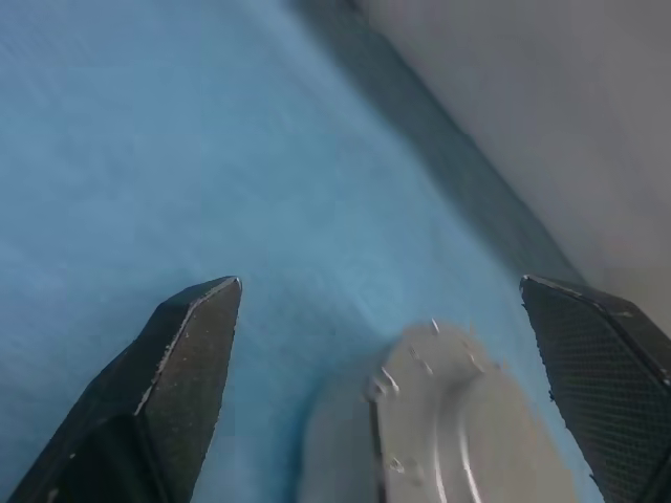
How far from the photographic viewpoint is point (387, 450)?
85 millimetres

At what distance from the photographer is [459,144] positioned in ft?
1.320

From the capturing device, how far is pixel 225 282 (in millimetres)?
91

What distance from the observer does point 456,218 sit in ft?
0.934

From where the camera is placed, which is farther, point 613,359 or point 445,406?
point 445,406

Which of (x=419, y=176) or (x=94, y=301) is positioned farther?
(x=419, y=176)

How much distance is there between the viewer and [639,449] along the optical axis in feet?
0.207

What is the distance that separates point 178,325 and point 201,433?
0.021 m

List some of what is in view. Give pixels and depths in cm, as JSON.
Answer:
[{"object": "lid", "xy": [461, 430], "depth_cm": 9.1}]

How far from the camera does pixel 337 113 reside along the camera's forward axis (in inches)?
9.45

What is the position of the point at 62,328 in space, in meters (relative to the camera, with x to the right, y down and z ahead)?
(-0.058, 0.016, 0.087)

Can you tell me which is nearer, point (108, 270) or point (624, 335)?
point (624, 335)

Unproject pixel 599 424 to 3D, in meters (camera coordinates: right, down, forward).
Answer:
(0.047, 0.030, 0.072)

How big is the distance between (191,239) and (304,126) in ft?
0.350

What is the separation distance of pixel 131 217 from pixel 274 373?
0.057 meters

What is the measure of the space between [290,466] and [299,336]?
0.123 ft

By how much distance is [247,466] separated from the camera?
97 millimetres

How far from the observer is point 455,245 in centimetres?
25.8
